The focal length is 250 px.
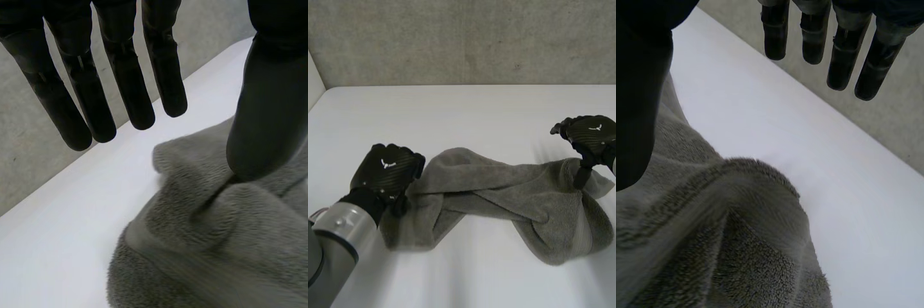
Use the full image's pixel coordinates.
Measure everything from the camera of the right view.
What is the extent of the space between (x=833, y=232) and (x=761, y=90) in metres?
0.313

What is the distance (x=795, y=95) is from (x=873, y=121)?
204 millimetres

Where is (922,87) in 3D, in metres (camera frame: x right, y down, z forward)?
(0.332, -0.145, 0.553)

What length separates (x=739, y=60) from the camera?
0.592 meters

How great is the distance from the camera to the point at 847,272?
1.093 ft

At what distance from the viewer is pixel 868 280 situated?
0.342m

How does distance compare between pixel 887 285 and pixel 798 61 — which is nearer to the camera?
pixel 887 285

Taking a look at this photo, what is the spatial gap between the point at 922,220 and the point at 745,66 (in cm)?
48.3

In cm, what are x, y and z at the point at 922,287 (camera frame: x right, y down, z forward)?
(22.7, 19.9, 38.1)

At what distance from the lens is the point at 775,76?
2.037 ft

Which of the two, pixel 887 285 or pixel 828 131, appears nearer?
pixel 887 285

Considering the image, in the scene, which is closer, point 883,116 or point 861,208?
point 861,208

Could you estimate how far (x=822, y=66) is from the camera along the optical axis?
648 millimetres

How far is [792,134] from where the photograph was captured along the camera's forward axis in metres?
0.477

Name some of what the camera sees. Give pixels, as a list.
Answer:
- towel (690, 244)

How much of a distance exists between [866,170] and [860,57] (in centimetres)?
27.4

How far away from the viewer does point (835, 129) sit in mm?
573

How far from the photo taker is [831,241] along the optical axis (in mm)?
360
